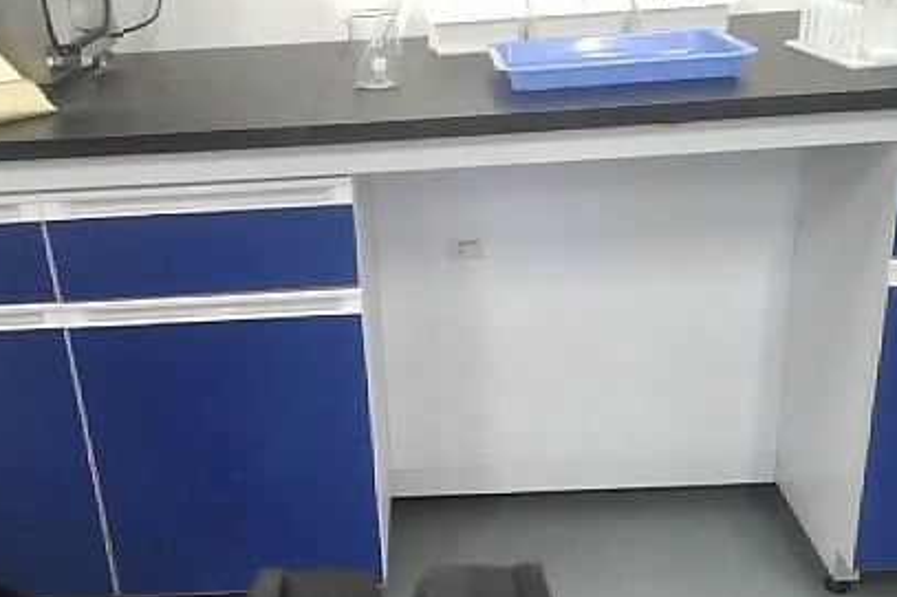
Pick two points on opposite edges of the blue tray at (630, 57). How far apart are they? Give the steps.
Real size ≈ 31.9 cm
Edges: (497, 66), (755, 49)
Apparent size = √((755 − 497)² + (66 − 49)²) = 259 px
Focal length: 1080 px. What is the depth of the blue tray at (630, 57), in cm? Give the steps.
Depth = focal length × real size / apparent size = 1080 × 31.9 / 259 = 133.0 cm
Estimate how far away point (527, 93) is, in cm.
135.9
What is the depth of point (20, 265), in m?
1.383
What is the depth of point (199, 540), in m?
1.543
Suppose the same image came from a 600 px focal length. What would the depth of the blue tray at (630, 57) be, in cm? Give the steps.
Depth = focal length × real size / apparent size = 600 × 31.9 / 259 = 73.9 cm
